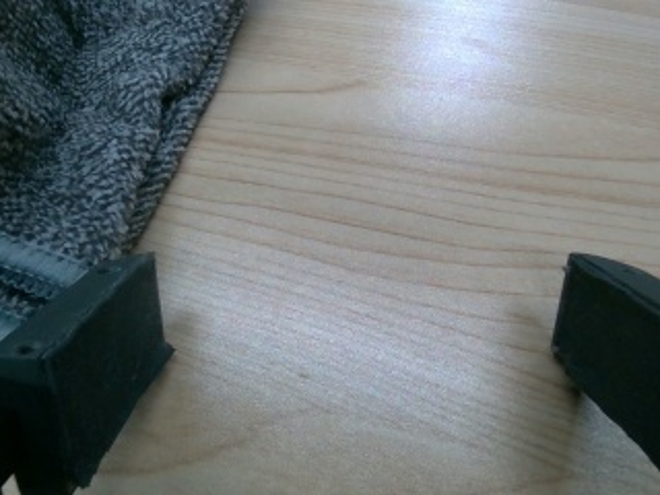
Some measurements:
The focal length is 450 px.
How far is the grey sock at 17,155 away from the spot at 535,153?
Options: 27.9 centimetres | 12.7 centimetres
Answer: 12.7 centimetres
The spot at 40,135 and the spot at 535,153: which of them is farther from the lens?
Options: the spot at 535,153 | the spot at 40,135
Answer: the spot at 535,153
Find the depth of the grey sock at 17,155.
Options: 24.5 centimetres | 40.5 centimetres | 9.0 centimetres | 14.9 centimetres
Answer: 9.0 centimetres
